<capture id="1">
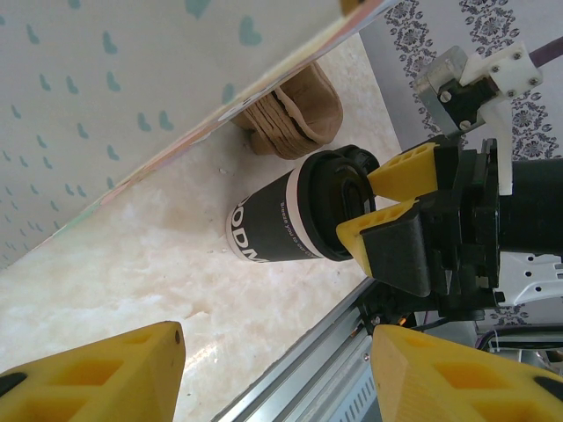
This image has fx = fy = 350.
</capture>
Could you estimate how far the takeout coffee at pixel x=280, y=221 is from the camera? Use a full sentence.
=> The range from the camera to the takeout coffee at pixel x=280, y=221 is 27.4 cm.
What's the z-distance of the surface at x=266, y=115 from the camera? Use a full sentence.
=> The surface at x=266, y=115 is at a depth of 32.8 cm.
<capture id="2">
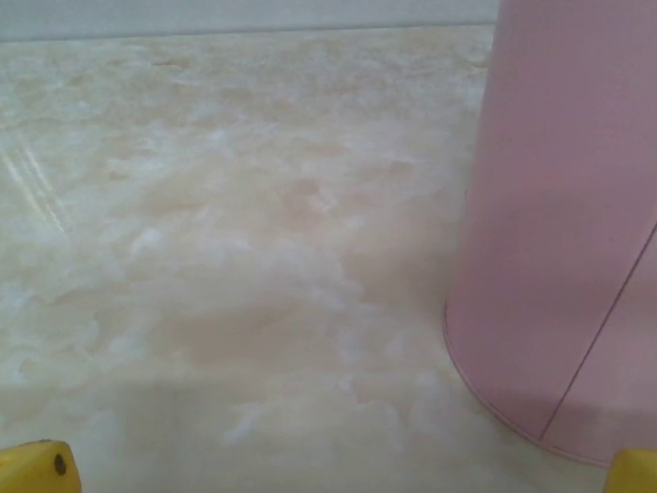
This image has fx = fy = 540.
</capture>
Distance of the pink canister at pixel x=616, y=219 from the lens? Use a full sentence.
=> The photo places the pink canister at pixel x=616, y=219 at a depth of 10.4 cm.
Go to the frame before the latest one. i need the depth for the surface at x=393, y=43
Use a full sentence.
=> The depth of the surface at x=393, y=43 is 73.8 cm.
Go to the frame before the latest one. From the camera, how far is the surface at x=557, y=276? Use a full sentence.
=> From the lens, the surface at x=557, y=276 is about 37.6 cm away.
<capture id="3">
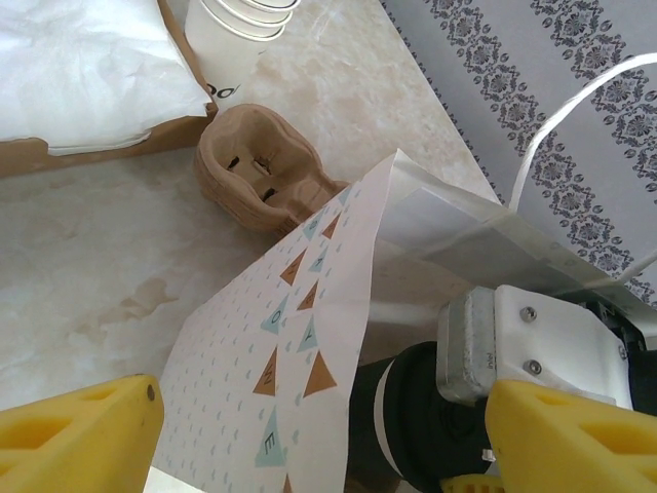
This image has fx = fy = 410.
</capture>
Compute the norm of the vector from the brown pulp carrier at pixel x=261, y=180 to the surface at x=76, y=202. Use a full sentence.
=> The surface at x=76, y=202 lies at a distance from the brown pulp carrier at pixel x=261, y=180 of about 16.3 cm.
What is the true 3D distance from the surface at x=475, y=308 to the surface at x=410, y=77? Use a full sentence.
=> A string stretched from the surface at x=475, y=308 to the surface at x=410, y=77 would measure 63.3 cm.
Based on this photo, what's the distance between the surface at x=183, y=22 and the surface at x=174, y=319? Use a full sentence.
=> The segment joining the surface at x=183, y=22 and the surface at x=174, y=319 has a length of 34.1 cm.
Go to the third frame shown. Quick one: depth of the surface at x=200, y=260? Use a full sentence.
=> The camera sees the surface at x=200, y=260 at a depth of 37.1 cm.
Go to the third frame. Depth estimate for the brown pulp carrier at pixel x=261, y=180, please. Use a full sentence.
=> The distance between the lens and the brown pulp carrier at pixel x=261, y=180 is 40.1 cm.
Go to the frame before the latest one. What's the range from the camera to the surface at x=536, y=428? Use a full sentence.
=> Seen from the camera, the surface at x=536, y=428 lies at a depth of 15.9 cm.
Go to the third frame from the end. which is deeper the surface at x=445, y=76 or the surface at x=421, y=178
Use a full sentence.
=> Of the two, the surface at x=445, y=76 and the surface at x=421, y=178, the farther is the surface at x=421, y=178.
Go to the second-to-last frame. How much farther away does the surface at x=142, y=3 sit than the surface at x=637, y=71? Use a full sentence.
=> With the surface at x=637, y=71 set to zero depth, the surface at x=142, y=3 sits at 33.4 cm.
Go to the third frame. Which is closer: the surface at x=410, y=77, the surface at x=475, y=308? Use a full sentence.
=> Looking at the surface at x=410, y=77 and the surface at x=475, y=308, the camera sits closer to the surface at x=475, y=308.
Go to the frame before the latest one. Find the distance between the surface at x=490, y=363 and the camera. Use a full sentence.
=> Seen from the camera, the surface at x=490, y=363 lies at a depth of 16.2 cm.
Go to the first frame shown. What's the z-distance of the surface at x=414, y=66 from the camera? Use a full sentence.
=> Along the camera's viewing axis, the surface at x=414, y=66 is 72.3 cm out.
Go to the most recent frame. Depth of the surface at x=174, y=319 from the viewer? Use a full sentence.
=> From where the picture was taken, the surface at x=174, y=319 is about 33.9 cm away.
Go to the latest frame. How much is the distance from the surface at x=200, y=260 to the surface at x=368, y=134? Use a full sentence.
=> The estimated distance from the surface at x=368, y=134 to the surface at x=200, y=260 is 31.8 cm.
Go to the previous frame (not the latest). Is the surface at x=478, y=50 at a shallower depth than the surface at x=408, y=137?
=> Nope
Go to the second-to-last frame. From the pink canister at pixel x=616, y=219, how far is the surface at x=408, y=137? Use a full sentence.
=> The estimated distance from the surface at x=408, y=137 to the pink canister at pixel x=616, y=219 is 19.4 cm.
